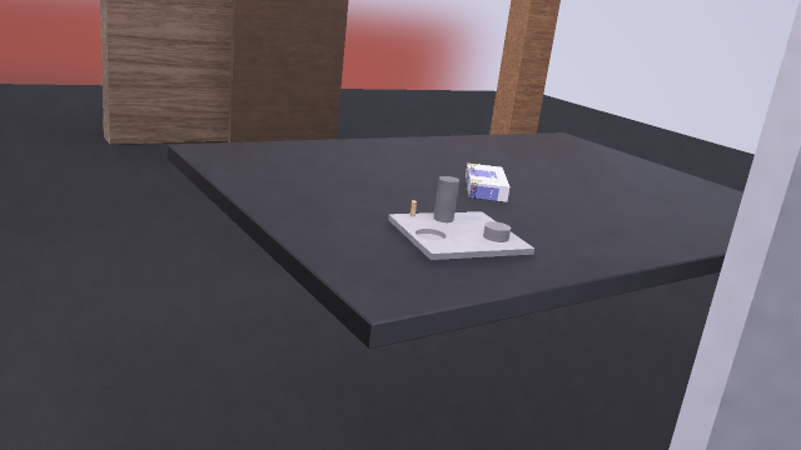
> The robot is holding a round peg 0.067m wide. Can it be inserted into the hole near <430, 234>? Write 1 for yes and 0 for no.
0
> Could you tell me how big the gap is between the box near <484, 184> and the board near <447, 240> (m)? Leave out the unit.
0.092
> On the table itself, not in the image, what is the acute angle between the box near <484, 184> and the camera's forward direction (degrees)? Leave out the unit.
0
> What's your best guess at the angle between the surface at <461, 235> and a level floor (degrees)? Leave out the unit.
0
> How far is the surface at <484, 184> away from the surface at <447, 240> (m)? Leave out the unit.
0.243
